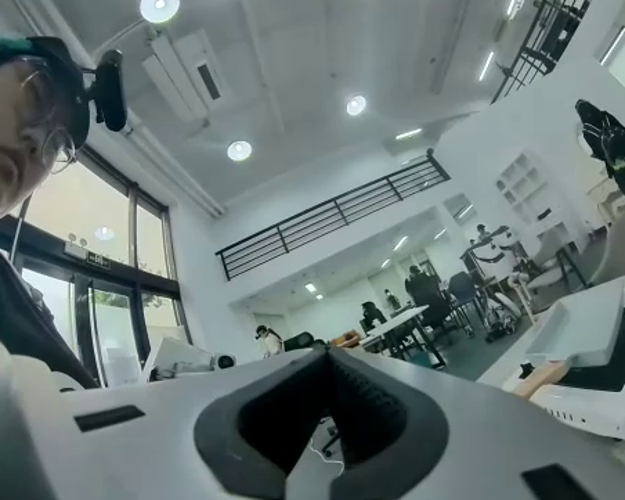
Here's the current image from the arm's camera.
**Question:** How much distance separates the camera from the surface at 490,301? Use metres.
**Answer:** 2.33 m.

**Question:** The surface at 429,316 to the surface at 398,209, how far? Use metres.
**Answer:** 2.62 m.

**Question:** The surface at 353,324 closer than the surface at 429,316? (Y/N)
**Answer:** N.

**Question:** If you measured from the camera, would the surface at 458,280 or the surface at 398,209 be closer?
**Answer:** The surface at 458,280.

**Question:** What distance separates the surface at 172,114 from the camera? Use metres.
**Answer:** 3.45 m.

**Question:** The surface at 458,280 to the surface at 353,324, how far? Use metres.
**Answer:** 4.46 m.

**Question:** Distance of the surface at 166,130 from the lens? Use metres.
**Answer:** 3.66 m.

